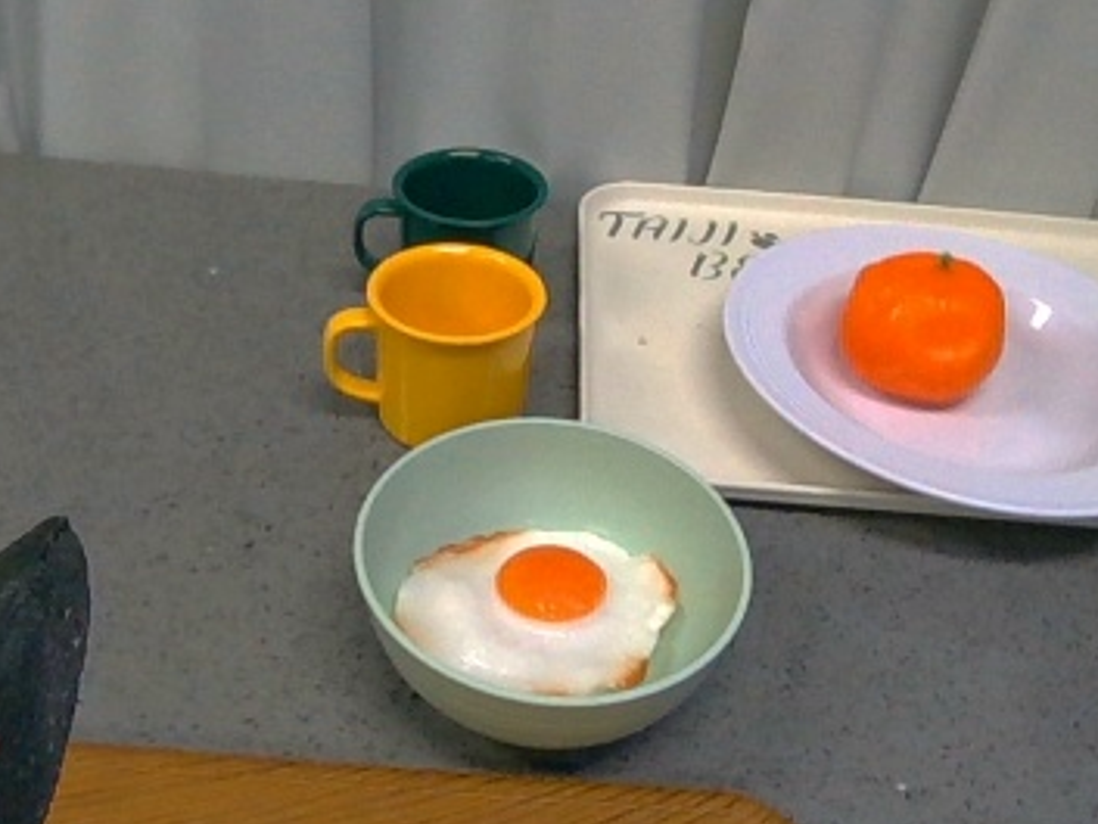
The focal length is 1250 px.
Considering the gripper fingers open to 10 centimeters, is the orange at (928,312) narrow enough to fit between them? yes
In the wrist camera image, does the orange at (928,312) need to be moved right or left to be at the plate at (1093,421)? right
